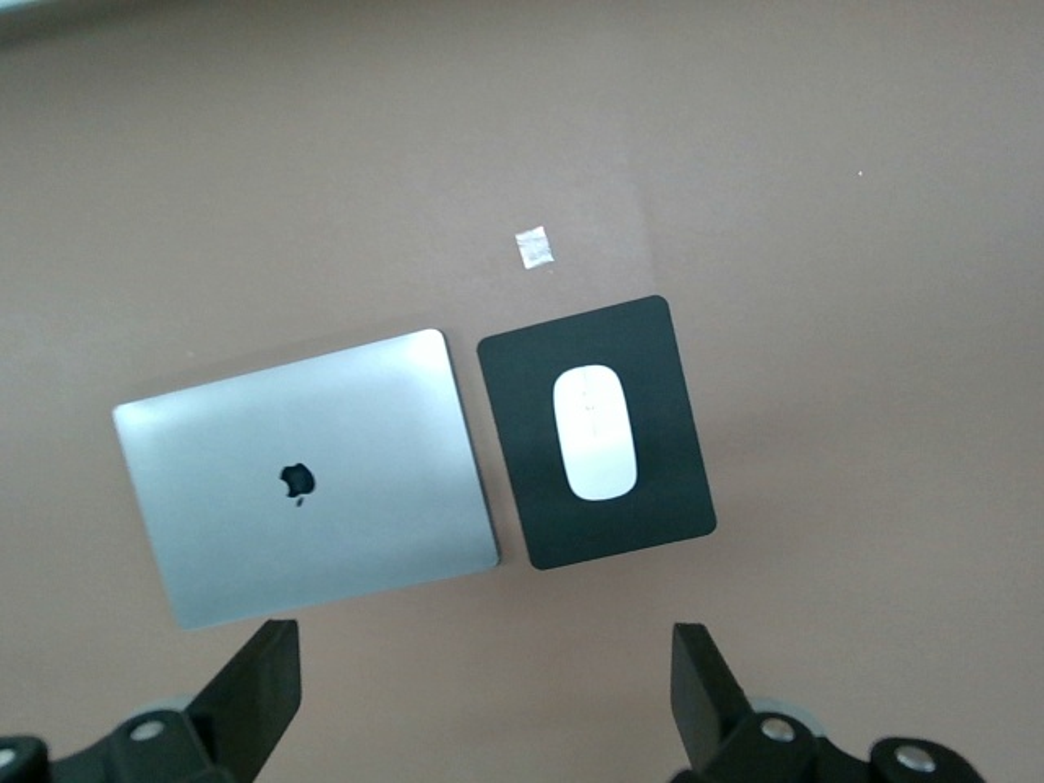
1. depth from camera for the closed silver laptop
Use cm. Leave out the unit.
54.6
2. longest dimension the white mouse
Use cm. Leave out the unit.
11.5
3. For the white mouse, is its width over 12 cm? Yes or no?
no
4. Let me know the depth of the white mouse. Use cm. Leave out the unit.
53.2
